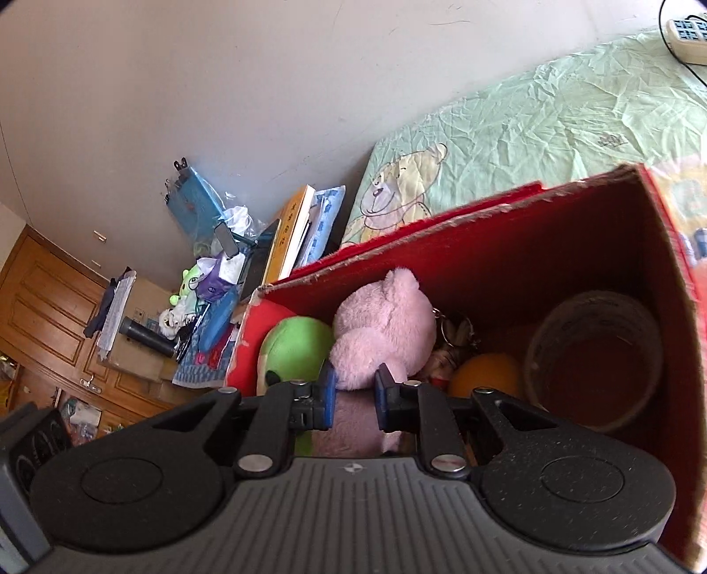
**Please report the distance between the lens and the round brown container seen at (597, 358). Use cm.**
17.4 cm

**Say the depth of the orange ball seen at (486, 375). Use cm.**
18.4 cm

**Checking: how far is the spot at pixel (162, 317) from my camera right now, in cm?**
96.6 cm

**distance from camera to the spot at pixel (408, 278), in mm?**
191 mm

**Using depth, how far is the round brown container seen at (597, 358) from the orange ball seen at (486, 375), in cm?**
8.3 cm

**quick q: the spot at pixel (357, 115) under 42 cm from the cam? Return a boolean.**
false

